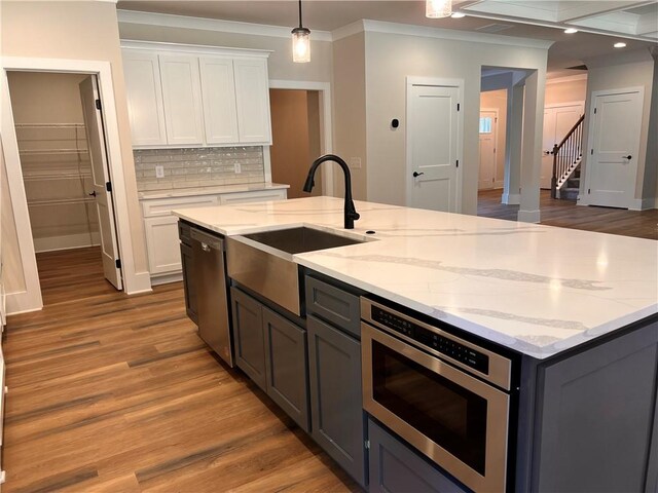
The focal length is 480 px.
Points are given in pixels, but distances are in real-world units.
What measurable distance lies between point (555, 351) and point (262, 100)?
4.80 m

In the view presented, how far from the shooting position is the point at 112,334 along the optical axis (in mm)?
3664

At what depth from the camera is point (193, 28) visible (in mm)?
5113

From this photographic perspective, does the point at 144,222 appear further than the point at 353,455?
Yes

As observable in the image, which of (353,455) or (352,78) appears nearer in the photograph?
(353,455)

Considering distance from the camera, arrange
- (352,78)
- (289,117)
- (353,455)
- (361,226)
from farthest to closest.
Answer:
(289,117) > (352,78) > (361,226) > (353,455)

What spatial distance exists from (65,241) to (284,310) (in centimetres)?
585

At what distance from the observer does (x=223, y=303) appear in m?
2.82

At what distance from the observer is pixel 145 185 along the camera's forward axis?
512 centimetres

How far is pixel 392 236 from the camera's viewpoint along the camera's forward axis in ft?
7.36

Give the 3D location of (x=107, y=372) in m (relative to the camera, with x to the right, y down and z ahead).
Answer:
(-1.42, 0.81, 3.06)

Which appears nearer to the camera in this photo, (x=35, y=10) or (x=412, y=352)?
(x=412, y=352)

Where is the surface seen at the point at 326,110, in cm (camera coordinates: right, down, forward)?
(-3, -174, 607)

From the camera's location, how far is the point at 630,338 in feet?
4.27

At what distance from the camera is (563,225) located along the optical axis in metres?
7.38

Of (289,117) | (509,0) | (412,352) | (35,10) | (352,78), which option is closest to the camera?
(412,352)

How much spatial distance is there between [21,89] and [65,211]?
1.66m

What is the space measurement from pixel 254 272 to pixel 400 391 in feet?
3.54

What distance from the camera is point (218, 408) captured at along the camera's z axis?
2.61 m

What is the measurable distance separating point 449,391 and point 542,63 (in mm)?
7079

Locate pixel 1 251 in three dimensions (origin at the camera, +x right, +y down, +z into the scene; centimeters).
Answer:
(-274, 4, 399)

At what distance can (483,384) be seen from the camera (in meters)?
1.19

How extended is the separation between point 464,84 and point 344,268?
211 inches
